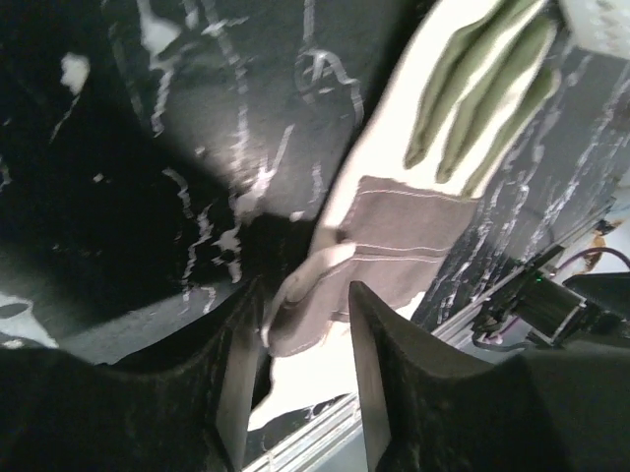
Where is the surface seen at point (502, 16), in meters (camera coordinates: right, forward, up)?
(0.077, 0.151, 0.089)

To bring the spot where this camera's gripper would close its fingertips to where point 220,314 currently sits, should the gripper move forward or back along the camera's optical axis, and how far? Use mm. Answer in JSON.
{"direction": "back", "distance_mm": 45}

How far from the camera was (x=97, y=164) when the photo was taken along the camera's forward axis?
0.323 ft

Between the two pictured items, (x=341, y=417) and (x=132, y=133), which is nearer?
(x=132, y=133)

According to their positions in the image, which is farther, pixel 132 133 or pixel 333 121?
pixel 333 121

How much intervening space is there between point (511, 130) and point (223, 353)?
0.202 metres

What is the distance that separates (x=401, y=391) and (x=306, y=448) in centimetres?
29.9

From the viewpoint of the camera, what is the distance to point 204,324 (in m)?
0.096

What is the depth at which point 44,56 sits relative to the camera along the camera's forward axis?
0.080 m

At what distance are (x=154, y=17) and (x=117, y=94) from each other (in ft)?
0.066

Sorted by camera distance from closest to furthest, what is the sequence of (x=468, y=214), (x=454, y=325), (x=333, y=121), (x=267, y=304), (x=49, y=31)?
1. (x=49, y=31)
2. (x=333, y=121)
3. (x=267, y=304)
4. (x=468, y=214)
5. (x=454, y=325)

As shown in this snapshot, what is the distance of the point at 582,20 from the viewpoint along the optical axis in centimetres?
19.8

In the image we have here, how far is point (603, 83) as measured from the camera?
30.5 centimetres

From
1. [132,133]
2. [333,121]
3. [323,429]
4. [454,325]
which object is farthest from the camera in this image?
[454,325]

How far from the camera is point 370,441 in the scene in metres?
0.096

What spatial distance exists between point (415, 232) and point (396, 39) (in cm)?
10.1

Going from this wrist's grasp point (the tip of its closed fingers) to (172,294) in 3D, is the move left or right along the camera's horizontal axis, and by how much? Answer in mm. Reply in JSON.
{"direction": "left", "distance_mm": 47}

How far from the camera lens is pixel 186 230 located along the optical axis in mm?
127

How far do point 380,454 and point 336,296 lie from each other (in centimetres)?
10.8

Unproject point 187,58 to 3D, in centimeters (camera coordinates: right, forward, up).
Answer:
(-3.1, 9.9, 4.7)

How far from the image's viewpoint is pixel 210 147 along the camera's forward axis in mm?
116

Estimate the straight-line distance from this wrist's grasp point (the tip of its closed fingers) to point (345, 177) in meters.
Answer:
0.047

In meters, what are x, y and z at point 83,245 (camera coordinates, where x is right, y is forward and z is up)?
(-0.063, 0.107, -0.002)

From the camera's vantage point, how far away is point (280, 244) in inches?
6.31

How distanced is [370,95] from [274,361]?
0.440ft

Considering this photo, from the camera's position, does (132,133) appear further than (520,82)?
No

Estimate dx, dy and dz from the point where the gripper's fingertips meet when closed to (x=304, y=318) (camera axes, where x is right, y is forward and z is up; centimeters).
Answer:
(-0.1, 2.8, -1.8)
